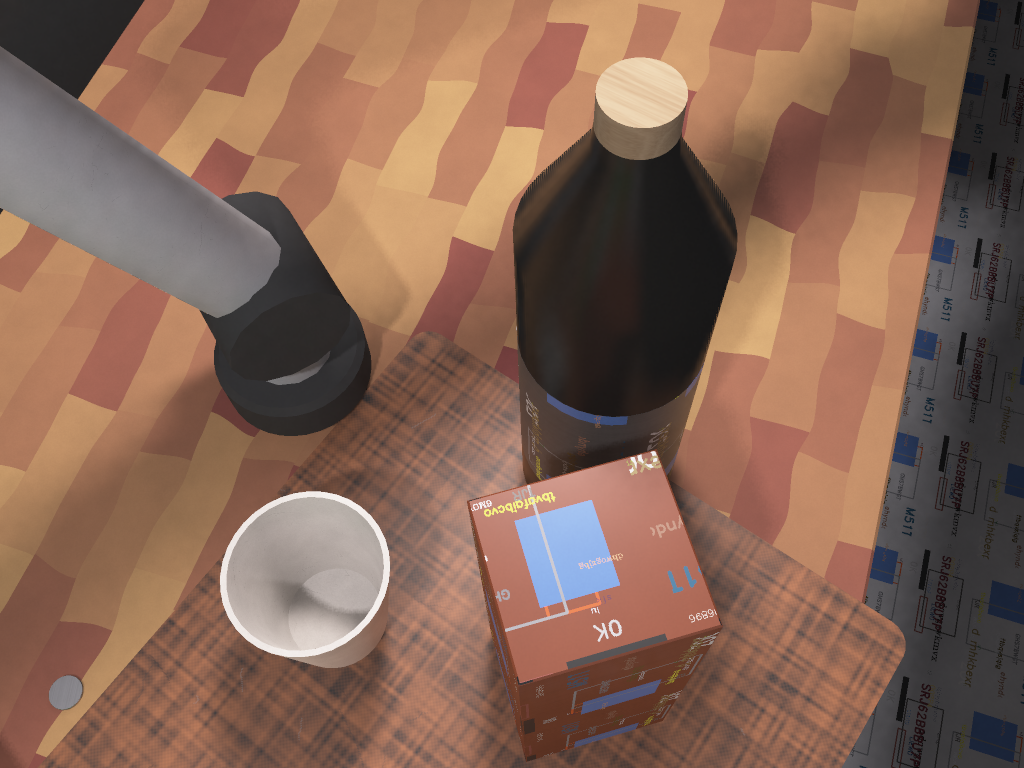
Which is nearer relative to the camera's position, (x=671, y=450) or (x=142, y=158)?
(x=142, y=158)

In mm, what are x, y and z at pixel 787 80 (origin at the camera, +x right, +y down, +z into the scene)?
(197, -217, 745)

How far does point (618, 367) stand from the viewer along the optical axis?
1.368ft

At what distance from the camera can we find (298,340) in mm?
550

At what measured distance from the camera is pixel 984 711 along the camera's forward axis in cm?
113.5

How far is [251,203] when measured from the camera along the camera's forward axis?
1.796 feet

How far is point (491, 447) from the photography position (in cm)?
62.2

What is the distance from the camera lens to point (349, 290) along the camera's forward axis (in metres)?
0.675

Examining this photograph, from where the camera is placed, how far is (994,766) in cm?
111.0

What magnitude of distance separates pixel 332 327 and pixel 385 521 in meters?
0.121

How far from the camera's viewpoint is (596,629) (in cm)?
36.5

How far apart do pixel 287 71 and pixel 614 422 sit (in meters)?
0.438

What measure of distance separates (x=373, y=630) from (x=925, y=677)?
0.846m

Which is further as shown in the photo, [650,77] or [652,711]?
[652,711]

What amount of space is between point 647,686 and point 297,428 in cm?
27.6

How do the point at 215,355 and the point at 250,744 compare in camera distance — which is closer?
the point at 250,744

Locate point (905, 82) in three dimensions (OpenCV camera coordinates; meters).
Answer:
(0.280, -0.214, 0.741)
